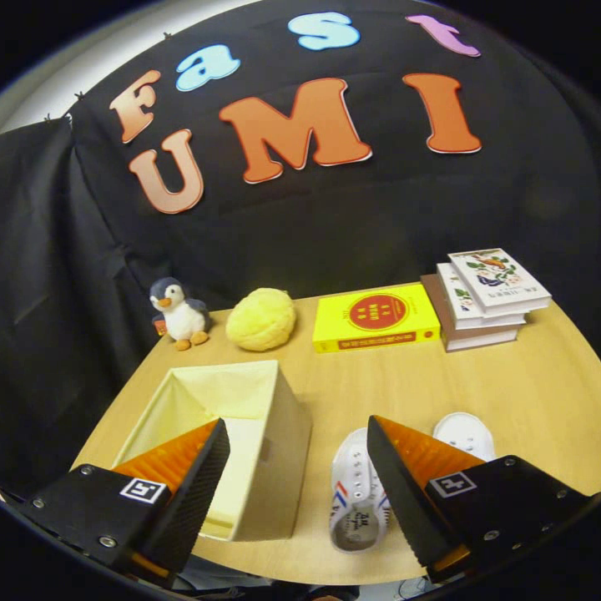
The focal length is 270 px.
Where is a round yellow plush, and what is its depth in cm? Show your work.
Pixel: (261, 318)
Opposite edges: (230, 313), (293, 325)
Size in pixels = sqrt((293 - 230)**2 + (325 - 313)**2) = 64 px
Actual size ~ 14.3 cm
Depth = focal length * actual size / size in pixels = 270 * 14.3 / 64 = 60.3 cm
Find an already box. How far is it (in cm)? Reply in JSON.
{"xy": [239, 393], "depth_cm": 38.5}
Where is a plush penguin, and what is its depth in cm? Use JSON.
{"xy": [187, 318], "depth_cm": 70.9}
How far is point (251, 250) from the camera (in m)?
0.844
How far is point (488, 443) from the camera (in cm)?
23.5
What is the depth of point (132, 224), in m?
0.890
